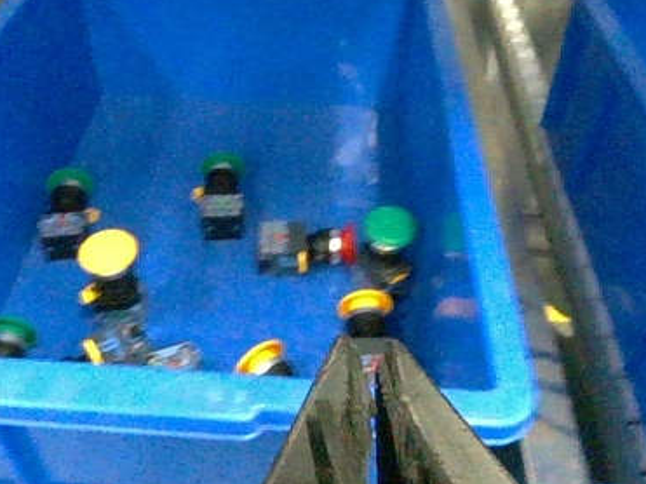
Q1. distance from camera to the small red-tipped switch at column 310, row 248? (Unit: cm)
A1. Around 56.7 cm.

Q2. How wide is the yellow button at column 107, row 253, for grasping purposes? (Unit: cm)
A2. roughly 4.6 cm

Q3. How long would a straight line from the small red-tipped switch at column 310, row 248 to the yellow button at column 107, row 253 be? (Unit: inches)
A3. About 6.3 in apart.

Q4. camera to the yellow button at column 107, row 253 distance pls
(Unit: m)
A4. About 0.516 m from the camera.

